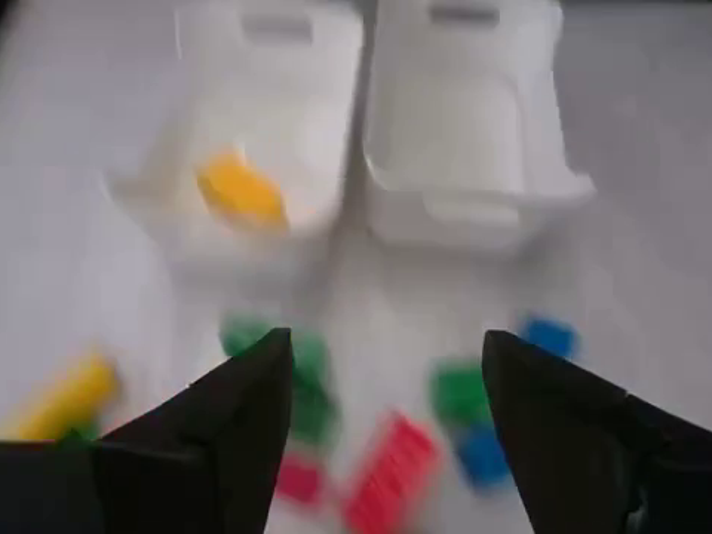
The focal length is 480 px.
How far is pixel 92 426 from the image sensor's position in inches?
10.66

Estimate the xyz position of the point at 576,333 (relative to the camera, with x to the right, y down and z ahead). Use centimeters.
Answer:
(14.9, 4.5, 33.3)

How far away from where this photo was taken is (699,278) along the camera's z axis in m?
0.360

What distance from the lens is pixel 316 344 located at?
28.2cm

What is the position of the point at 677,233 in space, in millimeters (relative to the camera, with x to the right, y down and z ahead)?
(244, -25, 376)

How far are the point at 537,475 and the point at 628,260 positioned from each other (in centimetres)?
33.0

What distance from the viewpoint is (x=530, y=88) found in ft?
1.348

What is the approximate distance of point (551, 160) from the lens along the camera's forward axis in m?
0.346

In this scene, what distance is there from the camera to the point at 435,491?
28.1cm

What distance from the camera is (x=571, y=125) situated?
41.9 cm

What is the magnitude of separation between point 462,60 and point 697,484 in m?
0.440

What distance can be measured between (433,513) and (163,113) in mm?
358

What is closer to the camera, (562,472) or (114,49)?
(562,472)

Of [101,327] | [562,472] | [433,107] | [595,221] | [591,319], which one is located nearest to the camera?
[562,472]

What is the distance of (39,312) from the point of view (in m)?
0.309

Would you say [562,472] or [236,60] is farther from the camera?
[236,60]

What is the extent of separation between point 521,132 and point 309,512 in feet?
1.084

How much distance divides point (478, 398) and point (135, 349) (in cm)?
21.6

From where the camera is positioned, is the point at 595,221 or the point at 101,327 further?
the point at 595,221

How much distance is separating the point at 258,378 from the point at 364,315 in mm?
249

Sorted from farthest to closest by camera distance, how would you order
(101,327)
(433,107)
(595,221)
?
1. (433,107)
2. (595,221)
3. (101,327)

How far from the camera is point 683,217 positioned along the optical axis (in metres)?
0.384

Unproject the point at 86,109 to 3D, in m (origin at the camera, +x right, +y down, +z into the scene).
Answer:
(-0.226, -0.132, 0.390)
